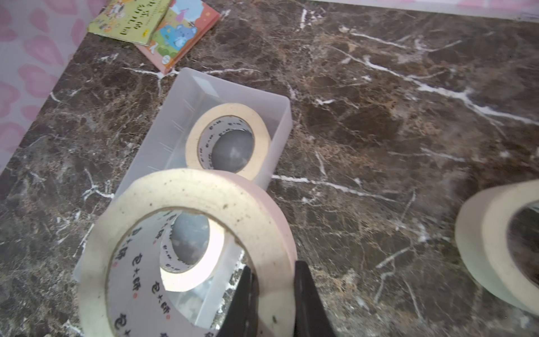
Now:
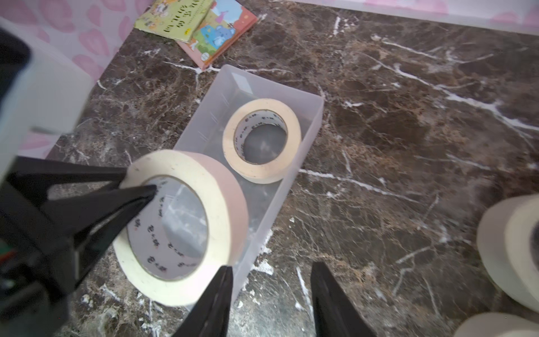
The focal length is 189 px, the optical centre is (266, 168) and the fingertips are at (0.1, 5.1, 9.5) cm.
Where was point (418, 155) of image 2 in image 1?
[393, 151]
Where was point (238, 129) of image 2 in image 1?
[202, 138]
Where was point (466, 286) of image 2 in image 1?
[447, 285]
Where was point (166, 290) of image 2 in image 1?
out of view
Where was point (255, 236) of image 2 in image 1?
[228, 252]
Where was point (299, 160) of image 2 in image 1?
[270, 166]
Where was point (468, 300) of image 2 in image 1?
[449, 300]
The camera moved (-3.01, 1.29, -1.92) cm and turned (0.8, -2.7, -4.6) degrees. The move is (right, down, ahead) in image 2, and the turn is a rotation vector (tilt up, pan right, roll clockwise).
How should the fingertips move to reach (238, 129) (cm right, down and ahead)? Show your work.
Match in image 1: (202, 138)
Lens distortion: small
Corrected for the turn = (202, 138) rotated by (-0.8, 2.7, 4.6) degrees = (214, 137)
Disparity in x = 214 - 238 = -24 px
Pixels from centre = 214 - 266 = -52 px
Depth = (focal length * move right - pixels from centre * move ahead) / disparity = (189 * (-3.01) - (-52) * (-1.92)) / (-24) = (-568.89 - 99.84) / (-24) = -668.73 / (-24) = 27.9 cm
Right of the camera: about -4.2 cm
Down from the camera: about -5.4 cm
Offset = (right, down, depth) - fingertips = (-4.2, -5.4, 27.9) - (0.1, 5.1, 9.5) = (-4.3, -10.5, 18.4) cm
Is that point where the fingertips would close? no
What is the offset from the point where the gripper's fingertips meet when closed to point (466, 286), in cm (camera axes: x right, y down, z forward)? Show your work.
Match in image 1: (447, 285)
Lens distortion: small
Corrected for the turn = (447, 285) rotated by (-0.8, 2.7, 4.6) degrees = (456, 310)
Disparity in y = 310 - 286 = 24 px
Pixels from centre = 310 - 168 = 142 px
Depth = (focal length * move down - pixels from centre * move ahead) / disparity = (189 * 1.29 - 142 * (-1.92)) / 24 = (243.81 - (-272.64)) / 24 = 516.45 / 24 = 21.5 cm
Right of the camera: about 22.8 cm
Down from the camera: about 12.5 cm
Offset = (right, down, depth) - fingertips = (22.8, 12.5, 21.5) - (0.1, 5.1, 9.5) = (22.7, 7.4, 12.0) cm
Is that point where the fingertips would close? no
